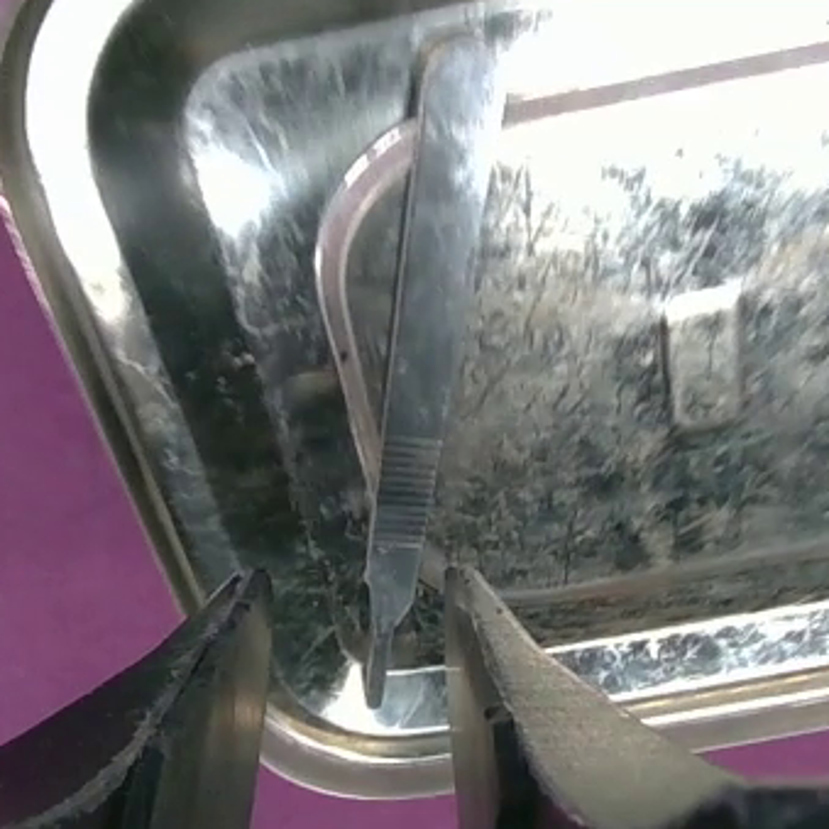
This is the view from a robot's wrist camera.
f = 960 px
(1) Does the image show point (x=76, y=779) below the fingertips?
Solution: Yes.
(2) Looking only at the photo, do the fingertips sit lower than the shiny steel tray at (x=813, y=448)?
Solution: Yes.
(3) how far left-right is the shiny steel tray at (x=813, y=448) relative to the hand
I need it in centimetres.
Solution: 8 centimetres to the right.
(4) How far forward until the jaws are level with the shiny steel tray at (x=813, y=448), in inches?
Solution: 1 inch.
